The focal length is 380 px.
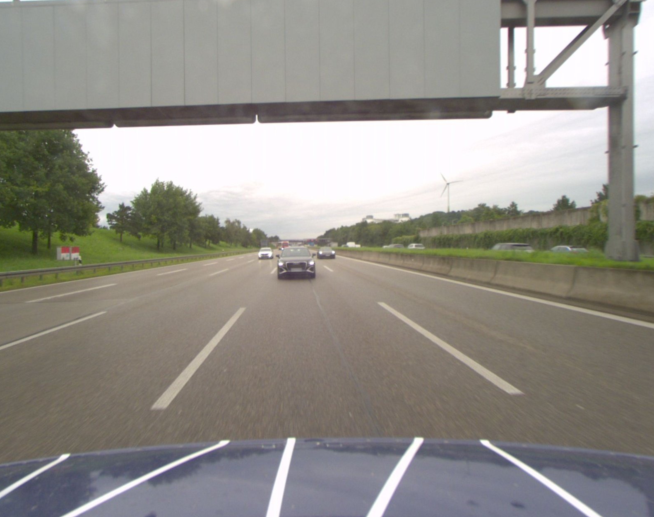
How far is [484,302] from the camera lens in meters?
10.2

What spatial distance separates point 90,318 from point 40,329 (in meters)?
1.21

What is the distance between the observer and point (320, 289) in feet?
45.8

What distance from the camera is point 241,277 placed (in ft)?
64.9

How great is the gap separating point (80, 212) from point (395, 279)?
29634mm

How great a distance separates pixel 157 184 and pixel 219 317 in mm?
64281

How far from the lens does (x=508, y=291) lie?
12.0 meters

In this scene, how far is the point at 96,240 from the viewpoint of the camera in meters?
50.2

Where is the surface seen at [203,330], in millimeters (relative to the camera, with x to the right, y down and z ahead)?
(-2579, 1473, 7530)

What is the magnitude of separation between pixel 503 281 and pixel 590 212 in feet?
149

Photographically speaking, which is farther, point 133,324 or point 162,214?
point 162,214

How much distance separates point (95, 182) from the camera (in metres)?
34.2

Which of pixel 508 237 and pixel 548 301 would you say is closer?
pixel 548 301

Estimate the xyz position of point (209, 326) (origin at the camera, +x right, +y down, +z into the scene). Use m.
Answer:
(-2.57, 1.46, 7.93)

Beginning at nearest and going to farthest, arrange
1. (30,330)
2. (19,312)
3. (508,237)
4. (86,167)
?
1. (30,330)
2. (19,312)
3. (86,167)
4. (508,237)

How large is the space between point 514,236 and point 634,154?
5746cm

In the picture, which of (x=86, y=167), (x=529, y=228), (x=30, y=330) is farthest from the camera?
(x=529, y=228)

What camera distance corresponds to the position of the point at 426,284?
14.7 m

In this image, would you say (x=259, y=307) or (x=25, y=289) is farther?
(x=25, y=289)

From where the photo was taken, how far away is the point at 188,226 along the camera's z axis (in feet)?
238

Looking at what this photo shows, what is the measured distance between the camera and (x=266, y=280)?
58.5 feet

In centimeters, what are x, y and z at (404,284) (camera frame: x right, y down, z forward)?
(285, 99, 1484)

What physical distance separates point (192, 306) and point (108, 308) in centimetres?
252
